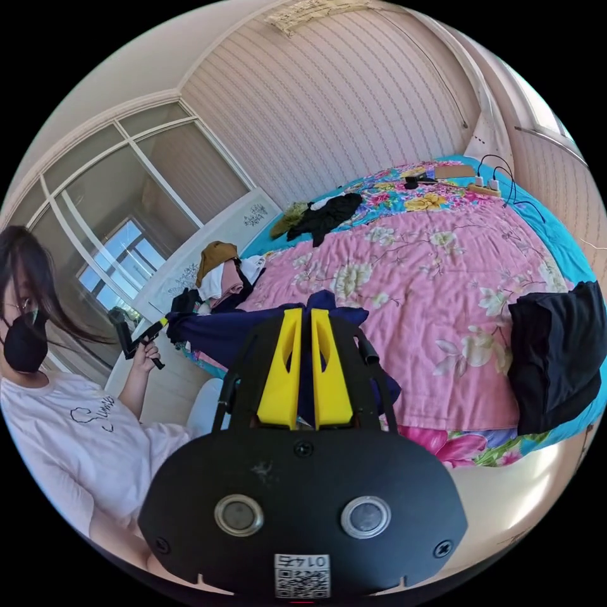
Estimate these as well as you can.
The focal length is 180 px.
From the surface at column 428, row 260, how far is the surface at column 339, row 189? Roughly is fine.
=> 1.40 metres
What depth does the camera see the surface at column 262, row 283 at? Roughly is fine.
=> 0.94 metres
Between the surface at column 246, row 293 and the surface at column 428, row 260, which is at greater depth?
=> the surface at column 246, row 293
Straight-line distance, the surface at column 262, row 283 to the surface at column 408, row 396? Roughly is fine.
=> 0.84 metres
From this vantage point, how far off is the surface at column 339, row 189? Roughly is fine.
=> 1.44 metres
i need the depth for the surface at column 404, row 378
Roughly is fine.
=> 0.30 metres
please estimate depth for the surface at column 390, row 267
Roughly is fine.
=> 0.51 metres
